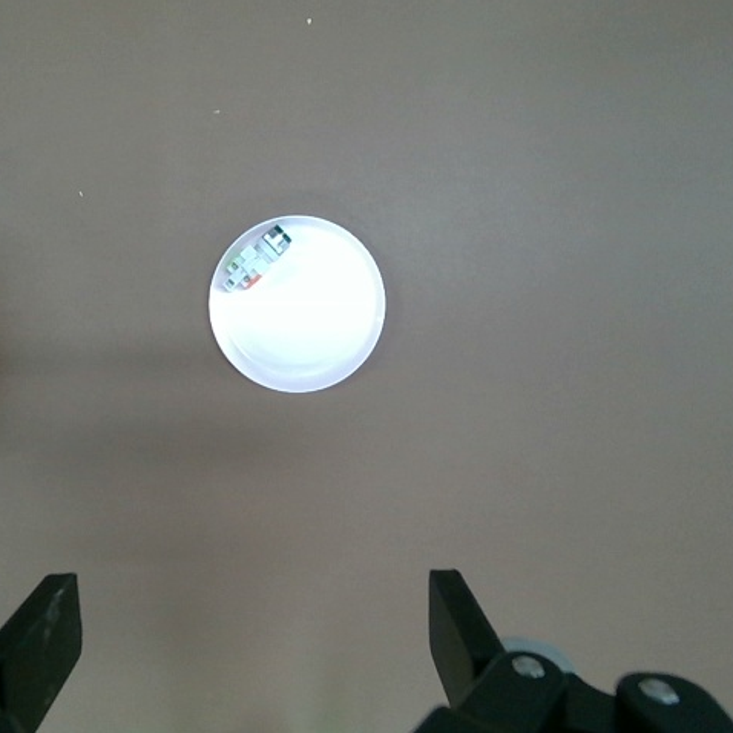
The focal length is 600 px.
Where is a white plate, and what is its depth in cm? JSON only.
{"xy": [298, 330], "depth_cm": 64.0}
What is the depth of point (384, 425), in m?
0.655
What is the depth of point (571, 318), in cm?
63.4
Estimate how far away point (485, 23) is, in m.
0.593
